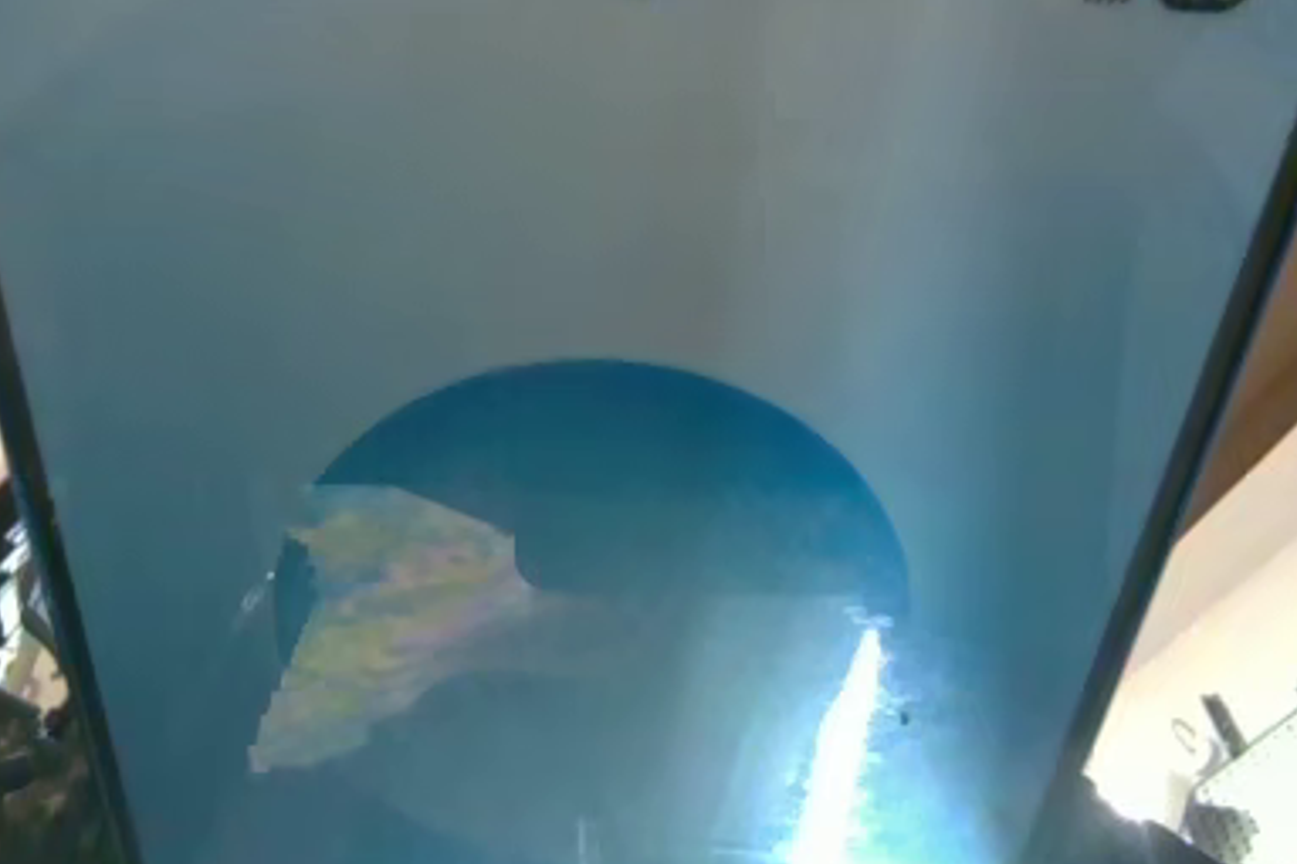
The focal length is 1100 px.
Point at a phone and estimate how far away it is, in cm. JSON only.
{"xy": [621, 215], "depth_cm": 6.8}
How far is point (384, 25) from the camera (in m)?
0.063
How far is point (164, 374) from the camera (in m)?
0.073
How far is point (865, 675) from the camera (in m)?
0.084
